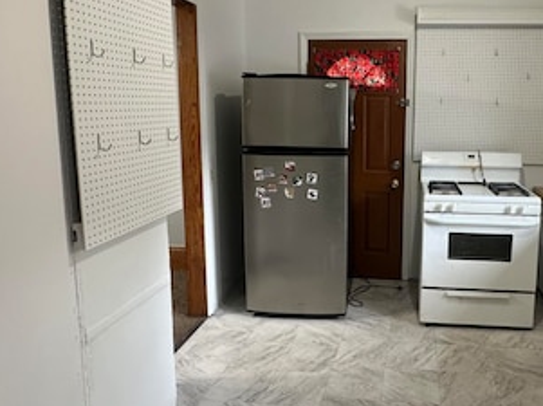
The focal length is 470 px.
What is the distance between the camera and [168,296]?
223 cm

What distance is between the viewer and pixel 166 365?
2245 mm

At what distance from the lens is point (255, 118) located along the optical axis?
10.3ft

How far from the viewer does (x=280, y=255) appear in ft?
10.8

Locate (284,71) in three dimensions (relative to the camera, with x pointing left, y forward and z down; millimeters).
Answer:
(-134, 3782, -1067)

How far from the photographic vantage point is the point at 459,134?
3.45 metres

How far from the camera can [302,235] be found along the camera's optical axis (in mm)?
3231

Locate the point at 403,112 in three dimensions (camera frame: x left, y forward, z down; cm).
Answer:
(-105, 353, -71)

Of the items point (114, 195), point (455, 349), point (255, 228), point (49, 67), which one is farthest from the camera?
point (255, 228)

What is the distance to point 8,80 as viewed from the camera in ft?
4.38

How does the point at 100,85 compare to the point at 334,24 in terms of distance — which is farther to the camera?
the point at 334,24

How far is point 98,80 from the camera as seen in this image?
5.26ft

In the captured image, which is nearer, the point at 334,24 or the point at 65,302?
the point at 65,302

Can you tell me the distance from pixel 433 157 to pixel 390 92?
2.02ft

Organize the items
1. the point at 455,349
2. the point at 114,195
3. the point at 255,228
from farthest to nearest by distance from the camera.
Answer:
the point at 255,228 → the point at 455,349 → the point at 114,195

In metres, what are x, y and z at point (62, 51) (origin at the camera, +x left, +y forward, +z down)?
(0.58, 1.51, -0.45)

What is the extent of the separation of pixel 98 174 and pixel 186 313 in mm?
2121

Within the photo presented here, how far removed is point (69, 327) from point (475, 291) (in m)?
2.30

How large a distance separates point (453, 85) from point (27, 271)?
3.00 m

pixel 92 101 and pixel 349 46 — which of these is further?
pixel 349 46

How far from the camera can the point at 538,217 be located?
2686 millimetres

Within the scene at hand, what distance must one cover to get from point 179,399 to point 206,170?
53.5 inches

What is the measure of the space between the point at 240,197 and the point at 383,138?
1234 millimetres
